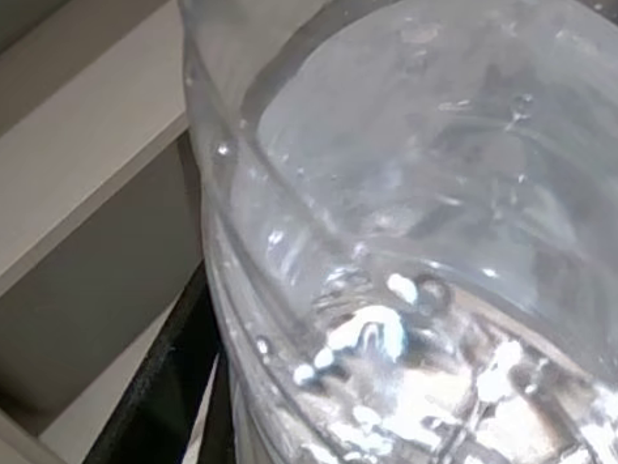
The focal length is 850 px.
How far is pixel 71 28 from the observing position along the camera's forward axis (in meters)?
0.543

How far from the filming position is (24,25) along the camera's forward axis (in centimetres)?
51.0

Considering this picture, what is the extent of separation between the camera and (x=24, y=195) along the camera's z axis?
1.705ft

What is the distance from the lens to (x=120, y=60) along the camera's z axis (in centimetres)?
57.1
